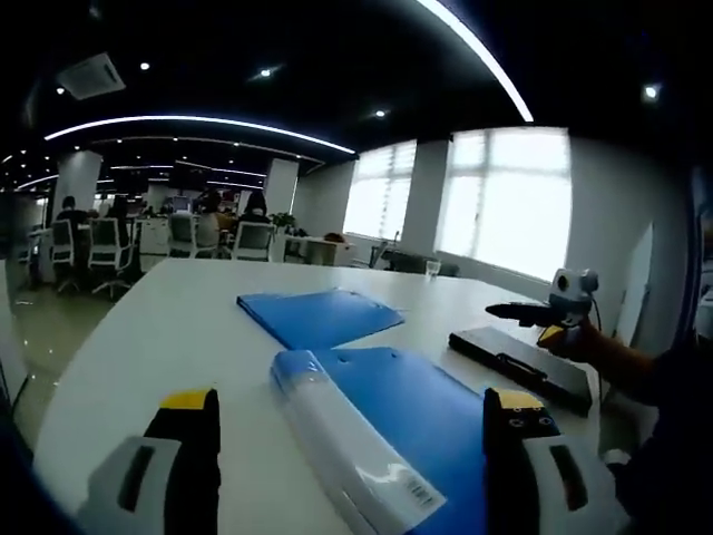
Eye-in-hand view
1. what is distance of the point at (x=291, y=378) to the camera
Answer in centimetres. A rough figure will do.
22 centimetres
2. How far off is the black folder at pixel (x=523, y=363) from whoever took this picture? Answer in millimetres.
342 millimetres
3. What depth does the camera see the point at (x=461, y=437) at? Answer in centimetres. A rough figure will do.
18 centimetres
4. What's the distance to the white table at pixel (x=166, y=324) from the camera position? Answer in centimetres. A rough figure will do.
31 centimetres
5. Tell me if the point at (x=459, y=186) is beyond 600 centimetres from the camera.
No
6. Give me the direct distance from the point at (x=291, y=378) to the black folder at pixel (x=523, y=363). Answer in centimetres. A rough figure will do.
41 centimetres
